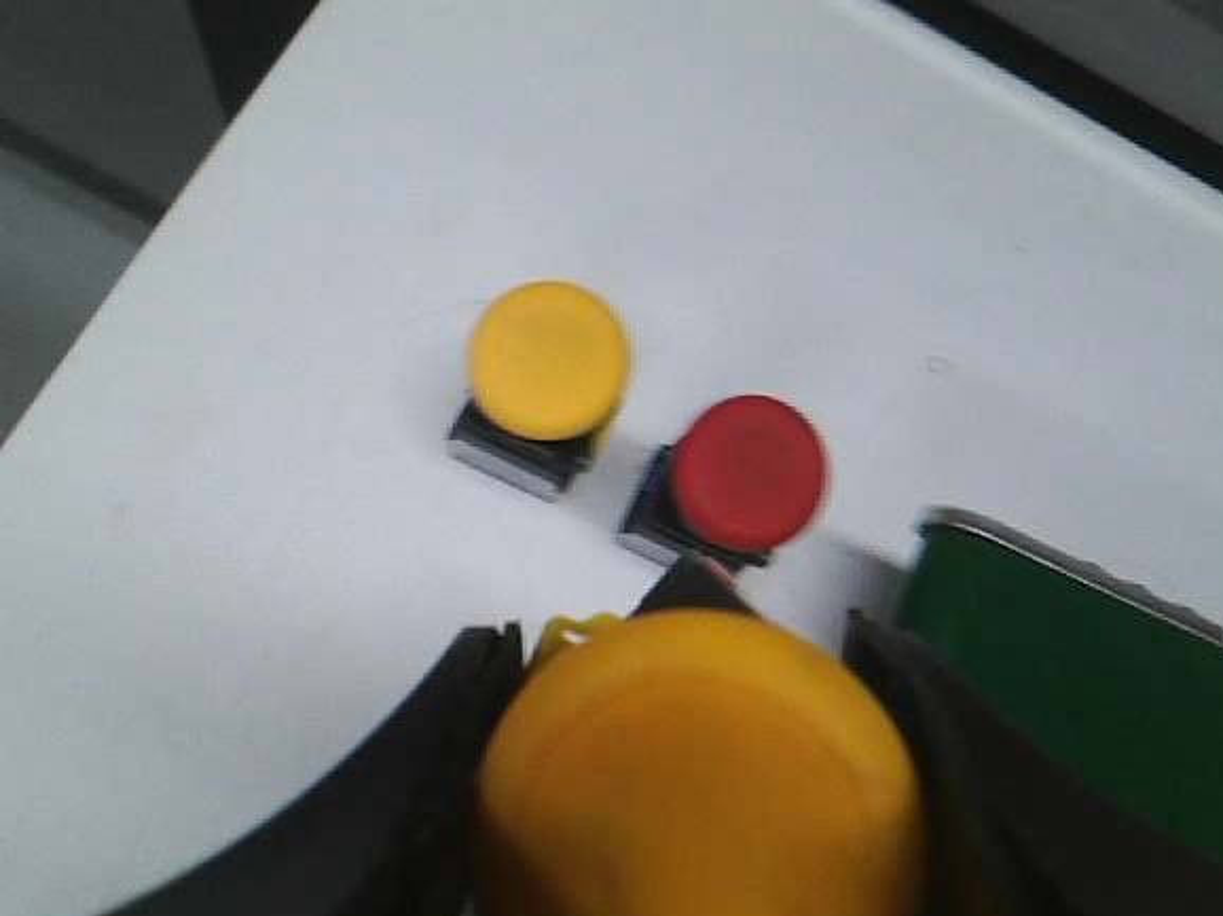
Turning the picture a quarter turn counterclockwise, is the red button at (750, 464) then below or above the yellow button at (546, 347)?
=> above
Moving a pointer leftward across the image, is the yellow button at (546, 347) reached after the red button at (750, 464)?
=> yes
